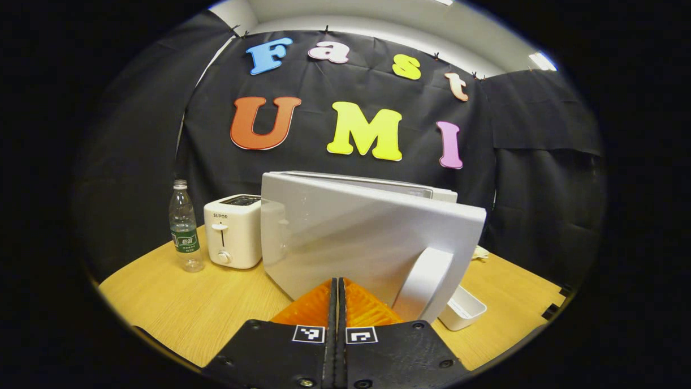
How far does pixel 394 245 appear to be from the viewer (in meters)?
0.133

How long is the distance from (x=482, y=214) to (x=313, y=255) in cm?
17.4

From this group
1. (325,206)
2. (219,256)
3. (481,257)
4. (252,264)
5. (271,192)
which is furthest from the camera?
(481,257)

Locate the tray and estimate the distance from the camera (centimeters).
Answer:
[465,308], 21.4 centimeters

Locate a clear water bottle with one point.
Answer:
[184,226]

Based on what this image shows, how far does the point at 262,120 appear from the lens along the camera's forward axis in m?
0.649

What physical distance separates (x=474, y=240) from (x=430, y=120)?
909mm

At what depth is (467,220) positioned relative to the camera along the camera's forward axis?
0.336ft

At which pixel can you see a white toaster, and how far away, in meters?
[233, 231], 0.302 meters

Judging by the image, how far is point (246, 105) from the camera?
61.7 centimetres

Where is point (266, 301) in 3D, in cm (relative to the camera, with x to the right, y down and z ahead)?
(-13.8, 20.9, 23.9)

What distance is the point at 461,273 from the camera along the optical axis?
0.333ft

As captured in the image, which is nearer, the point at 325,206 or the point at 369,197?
the point at 369,197

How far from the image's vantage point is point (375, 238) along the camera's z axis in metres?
0.143

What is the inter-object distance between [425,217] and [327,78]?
882 millimetres

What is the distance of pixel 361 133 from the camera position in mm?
748

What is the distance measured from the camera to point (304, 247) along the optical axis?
203 millimetres

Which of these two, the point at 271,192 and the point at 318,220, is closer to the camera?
the point at 318,220

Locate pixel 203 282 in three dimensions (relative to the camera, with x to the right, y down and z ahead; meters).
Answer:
(-0.283, 0.193, 0.231)

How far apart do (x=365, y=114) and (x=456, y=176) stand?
0.592m
